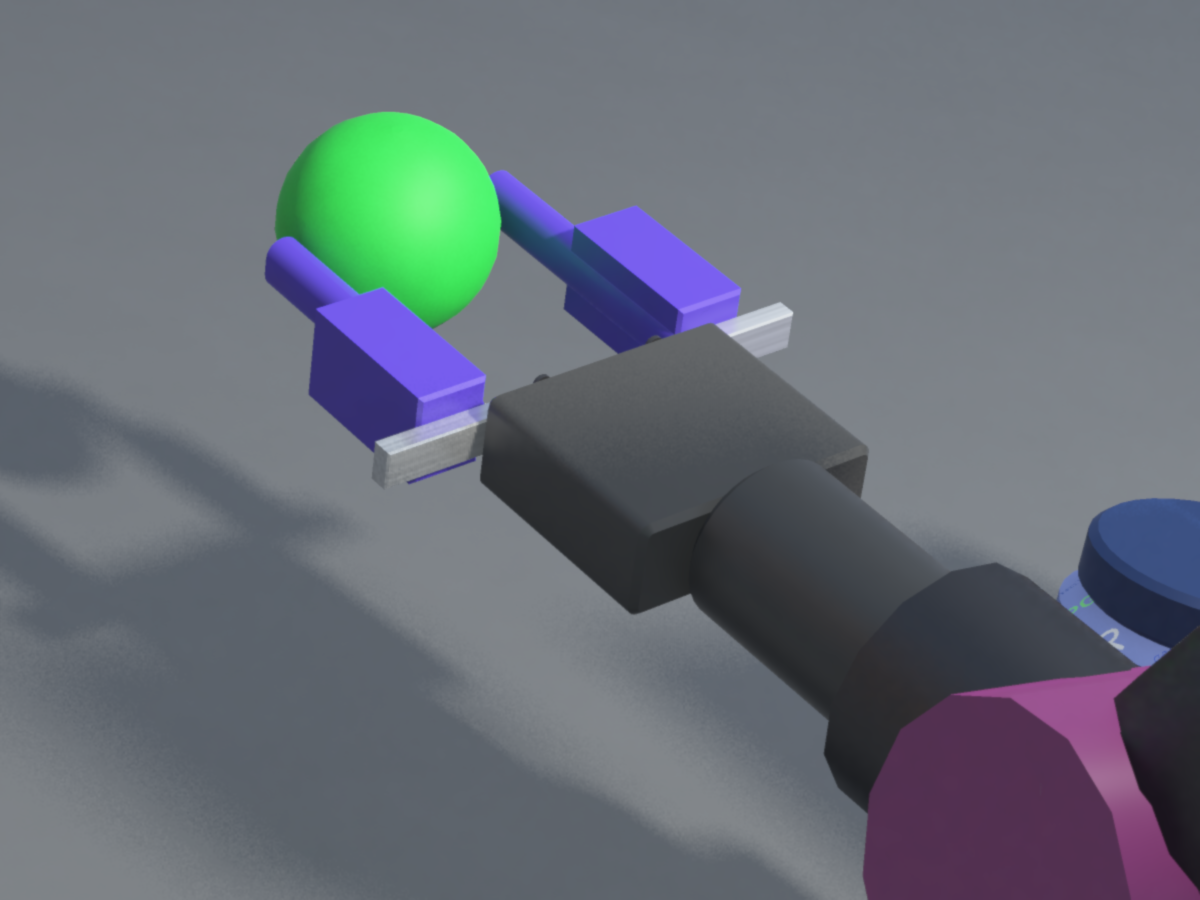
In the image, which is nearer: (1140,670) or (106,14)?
(1140,670)

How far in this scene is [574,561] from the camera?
1.062m

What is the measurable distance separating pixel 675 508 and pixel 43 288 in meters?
0.413

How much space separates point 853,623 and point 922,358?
50.2 cm

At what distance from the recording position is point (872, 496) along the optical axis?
138.7cm

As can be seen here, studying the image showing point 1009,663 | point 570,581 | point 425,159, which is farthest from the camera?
point 570,581

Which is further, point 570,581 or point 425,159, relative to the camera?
point 570,581

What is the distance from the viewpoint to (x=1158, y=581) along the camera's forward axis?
110.4cm

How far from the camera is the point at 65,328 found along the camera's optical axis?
138.0 centimetres

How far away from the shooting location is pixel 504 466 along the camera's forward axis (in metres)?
1.074

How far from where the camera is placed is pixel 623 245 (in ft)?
3.715

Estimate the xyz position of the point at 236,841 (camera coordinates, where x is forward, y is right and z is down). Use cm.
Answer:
(110.0, -8.7, 9.4)

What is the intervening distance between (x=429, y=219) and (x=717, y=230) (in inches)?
18.39

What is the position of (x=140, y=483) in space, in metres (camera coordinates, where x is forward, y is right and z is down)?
(1.285, -0.129, 0.009)

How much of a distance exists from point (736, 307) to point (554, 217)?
5.7cm

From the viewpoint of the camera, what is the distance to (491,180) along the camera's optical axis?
3.815 feet

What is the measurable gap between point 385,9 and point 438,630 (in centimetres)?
55.3

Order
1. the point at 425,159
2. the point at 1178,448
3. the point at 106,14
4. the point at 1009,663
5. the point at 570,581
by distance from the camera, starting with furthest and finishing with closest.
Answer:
the point at 106,14 → the point at 1178,448 → the point at 570,581 → the point at 425,159 → the point at 1009,663

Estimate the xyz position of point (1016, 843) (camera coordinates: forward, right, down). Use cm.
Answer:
(94.6, 8.6, 8.1)

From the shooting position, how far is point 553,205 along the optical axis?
1.574 m

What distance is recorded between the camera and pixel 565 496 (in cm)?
105.7

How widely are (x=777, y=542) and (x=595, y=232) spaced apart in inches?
5.32

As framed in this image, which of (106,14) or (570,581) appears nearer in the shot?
(570,581)
